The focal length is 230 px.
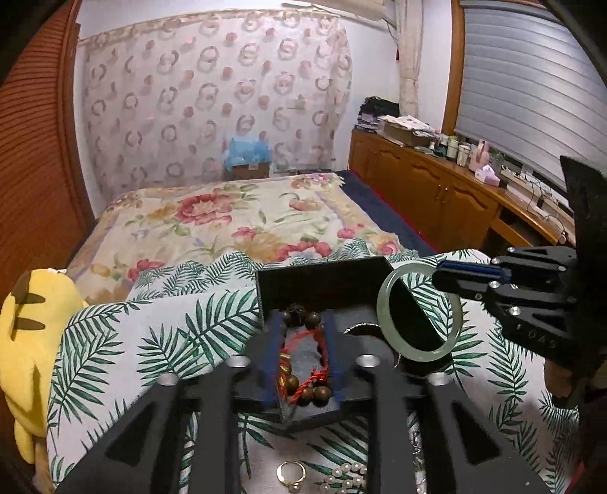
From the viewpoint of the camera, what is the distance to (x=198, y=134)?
1538 mm

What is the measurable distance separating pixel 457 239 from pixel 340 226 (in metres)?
0.834

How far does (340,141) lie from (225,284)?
1920mm

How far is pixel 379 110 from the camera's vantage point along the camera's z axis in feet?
5.431

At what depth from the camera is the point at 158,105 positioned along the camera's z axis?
1.241 metres

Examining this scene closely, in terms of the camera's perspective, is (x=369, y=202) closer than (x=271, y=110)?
Yes

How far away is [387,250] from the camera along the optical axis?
805 mm

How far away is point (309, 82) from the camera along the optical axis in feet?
5.050

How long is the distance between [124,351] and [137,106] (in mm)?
1949

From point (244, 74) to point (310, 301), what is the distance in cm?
193.0

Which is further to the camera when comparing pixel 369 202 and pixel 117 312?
pixel 369 202

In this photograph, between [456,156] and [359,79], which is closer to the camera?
[456,156]

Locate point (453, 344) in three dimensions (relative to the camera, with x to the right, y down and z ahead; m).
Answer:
(0.110, 0.062, 0.137)

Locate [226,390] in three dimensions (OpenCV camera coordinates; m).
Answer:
(-0.025, 0.042, 0.063)

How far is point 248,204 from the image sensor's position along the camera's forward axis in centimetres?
102.9

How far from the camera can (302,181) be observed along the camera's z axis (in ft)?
4.124

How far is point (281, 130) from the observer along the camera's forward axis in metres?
1.763
